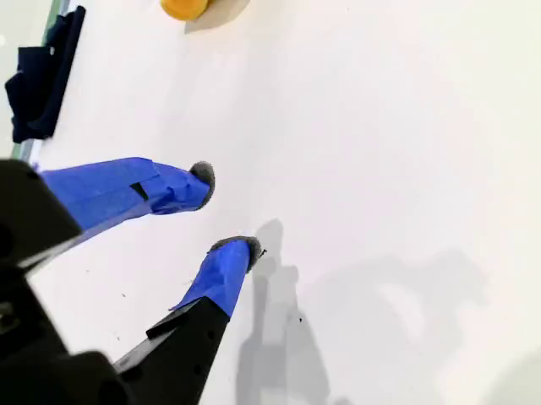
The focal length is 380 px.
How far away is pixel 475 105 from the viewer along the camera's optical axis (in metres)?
0.12

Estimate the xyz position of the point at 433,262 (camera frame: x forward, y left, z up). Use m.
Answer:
(0.119, -0.050, -0.019)

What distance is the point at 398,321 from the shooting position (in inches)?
4.82

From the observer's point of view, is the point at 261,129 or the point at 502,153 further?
the point at 261,129

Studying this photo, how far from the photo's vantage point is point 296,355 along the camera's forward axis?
145 millimetres

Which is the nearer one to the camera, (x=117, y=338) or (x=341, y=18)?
(x=341, y=18)

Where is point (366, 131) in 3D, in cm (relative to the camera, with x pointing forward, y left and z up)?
(14.6, -3.5, 2.7)

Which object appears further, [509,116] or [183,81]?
[183,81]

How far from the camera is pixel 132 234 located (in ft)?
0.81

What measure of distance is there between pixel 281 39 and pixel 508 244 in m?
0.14

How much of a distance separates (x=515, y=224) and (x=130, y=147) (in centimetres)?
25.3

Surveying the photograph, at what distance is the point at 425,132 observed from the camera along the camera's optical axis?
130mm

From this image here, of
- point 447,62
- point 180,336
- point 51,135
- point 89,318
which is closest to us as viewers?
point 180,336

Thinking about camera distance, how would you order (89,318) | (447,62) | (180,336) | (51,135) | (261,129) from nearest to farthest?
(180,336), (447,62), (261,129), (89,318), (51,135)

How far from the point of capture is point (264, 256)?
167 mm

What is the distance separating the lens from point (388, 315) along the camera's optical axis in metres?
0.12

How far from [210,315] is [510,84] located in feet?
0.36

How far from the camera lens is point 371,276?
5.22 inches

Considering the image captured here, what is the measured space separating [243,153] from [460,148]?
0.10 m

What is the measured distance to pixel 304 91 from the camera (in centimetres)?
17.2

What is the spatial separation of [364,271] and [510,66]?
0.259 ft

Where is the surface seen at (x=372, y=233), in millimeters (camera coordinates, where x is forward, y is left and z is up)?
(136, -35, -11)

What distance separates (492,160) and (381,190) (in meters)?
0.04
